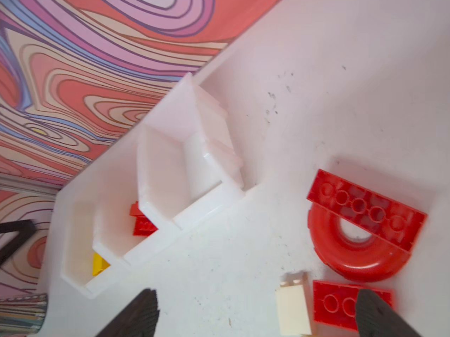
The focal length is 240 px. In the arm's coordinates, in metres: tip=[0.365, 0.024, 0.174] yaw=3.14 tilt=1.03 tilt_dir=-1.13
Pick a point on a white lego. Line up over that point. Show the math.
White lego: pixel (291, 300)
Going straight down, the gripper lands at: (347, 288)
Offset right in the image ≈ -0.057 m
Offset up in the image ≈ -0.011 m
Image right, in the arm's axes = (cos(yaw), sin(yaw)) = (cos(3.14), sin(3.14)) = (-1.000, 0.002)
Image up, in the arm's axes = (-sin(yaw), cos(yaw)) = (-0.002, -1.000)
Move = offset right × image right + offset up × image up = -0.057 × (-1.000, 0.002) + (-0.011) × (-0.002, -1.000) = (0.057, 0.011) m
New position = tip + move = (0.365, 0.024) + (0.057, 0.011) = (0.422, 0.035) m
Length of the move = √(0.057² + 0.011²) = 0.058 m
Lined up before the move (within 0.02 m)? 0.058 ≥ 0.02, so no
